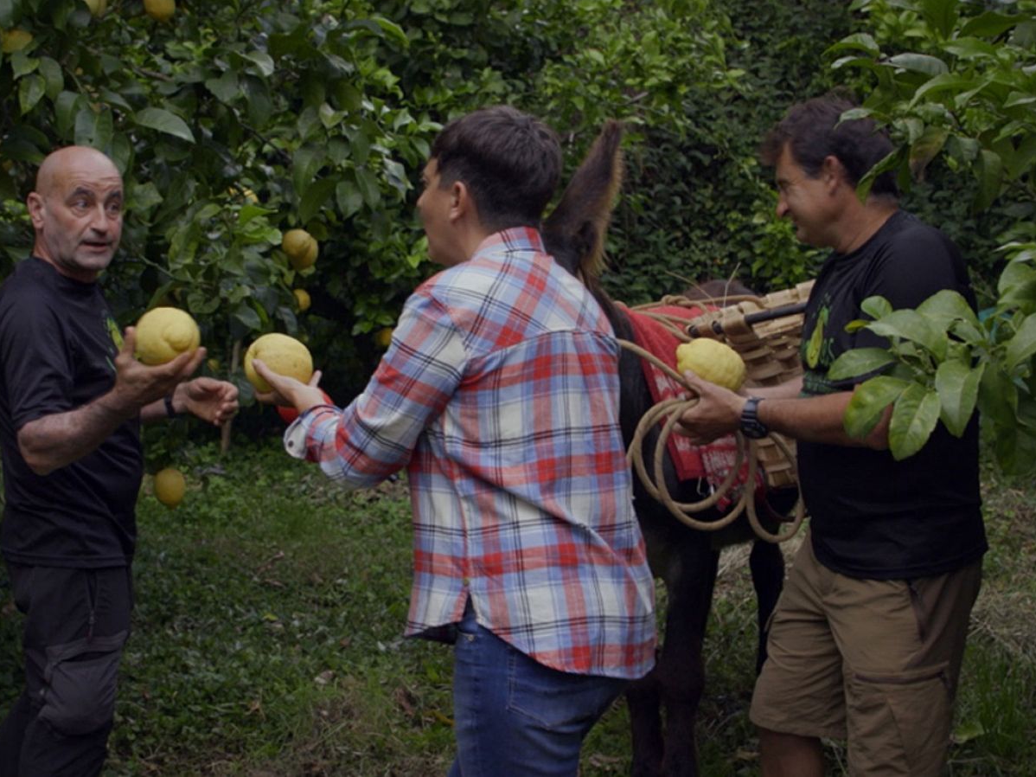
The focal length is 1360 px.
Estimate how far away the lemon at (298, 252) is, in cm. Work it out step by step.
Opposite edges: (300, 228), (300, 270)
True size ≈ 13.4 cm
Size in the image = 270 − 228 = 42 px
Depth = focal length × true size ÷ size in the image = 1360 × 13.4 ÷ 42 = 433.9 cm
